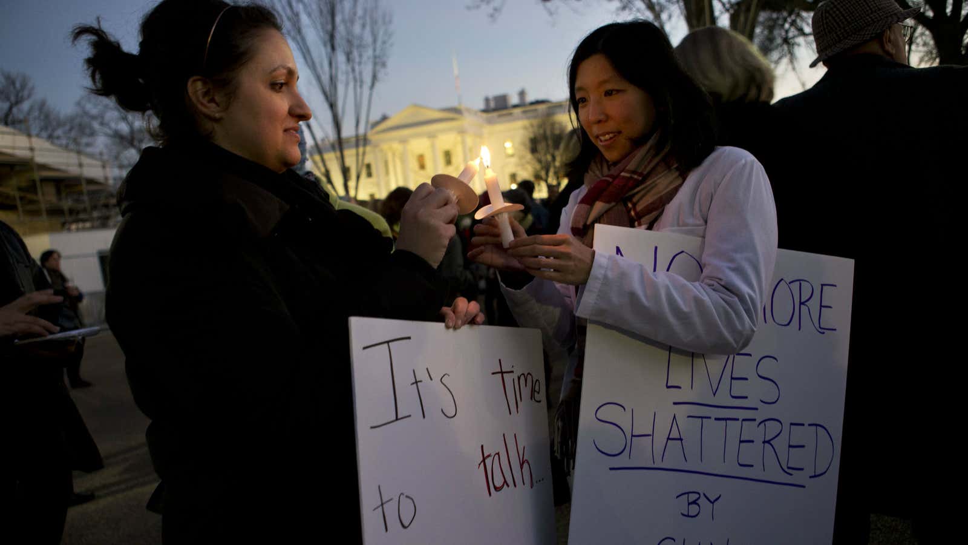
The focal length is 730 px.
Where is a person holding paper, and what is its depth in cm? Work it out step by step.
Location: (654, 195)
Opposite edges: (573, 459), (666, 40)
Size in pixels = √((666 − 573)² + (459 − 40)²) = 429 px
True size ≈ 72.1 cm
Distance from the camera = focal length × true size ÷ size in pixels = 730 × 72.1 ÷ 429 = 122.7 cm
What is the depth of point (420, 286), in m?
1.01
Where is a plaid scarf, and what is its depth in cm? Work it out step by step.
Location: (596, 208)
Opposite edges: (556, 455), (654, 135)
Size in pixels = √((654 − 556)² + (455 − 135)²) = 335 px
True size ≈ 58.2 cm
Distance from the camera = focal length × true size ÷ size in pixels = 730 × 58.2 ÷ 335 = 126.8 cm
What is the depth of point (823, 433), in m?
1.21
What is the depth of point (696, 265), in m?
1.15
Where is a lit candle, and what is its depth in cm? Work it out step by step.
Location: (496, 198)
Opposite edges: (482, 146), (507, 246)
Size in pixels = √((507 − 482)² + (246 − 146)²) = 103 px
True size ≈ 15.2 cm
Distance from the camera = focal length × true size ÷ size in pixels = 730 × 15.2 ÷ 103 = 107.7 cm
